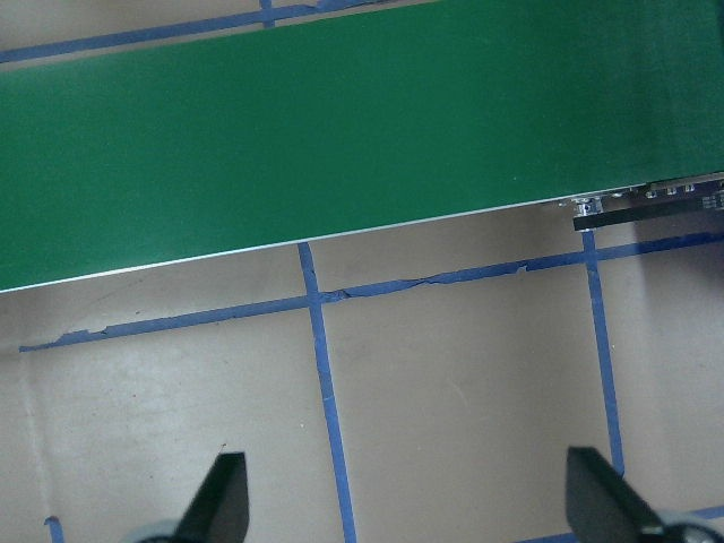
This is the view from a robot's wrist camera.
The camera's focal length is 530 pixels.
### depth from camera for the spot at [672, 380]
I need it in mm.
roughly 456 mm

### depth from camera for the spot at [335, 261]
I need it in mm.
roughly 445 mm

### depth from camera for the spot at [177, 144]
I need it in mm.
roughly 367 mm

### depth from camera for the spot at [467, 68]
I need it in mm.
roughly 371 mm

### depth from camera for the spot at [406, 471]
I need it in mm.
roughly 454 mm

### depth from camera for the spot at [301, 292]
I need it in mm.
roughly 445 mm

